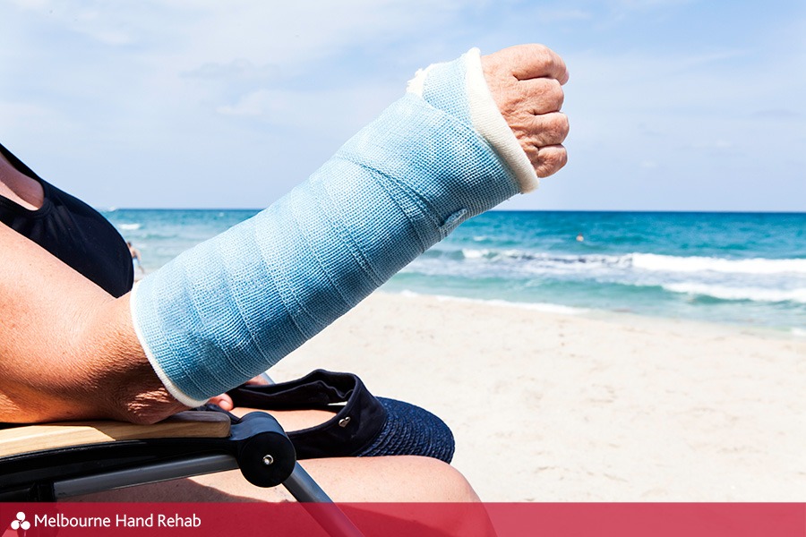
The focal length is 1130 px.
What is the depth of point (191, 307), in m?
0.656
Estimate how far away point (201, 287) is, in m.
0.660
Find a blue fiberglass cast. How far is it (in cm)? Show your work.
Location: (332, 235)
Opposite edges: (153, 364), (497, 110)
Size in the image = sqrt((497 - 153)^2 + (364 - 110)^2) = 428 px
True size: about 25.0 cm
Distance from the camera = focal length * true size / size in the image = 1130 * 25.0 / 428 = 66.0 cm
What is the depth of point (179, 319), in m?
0.652
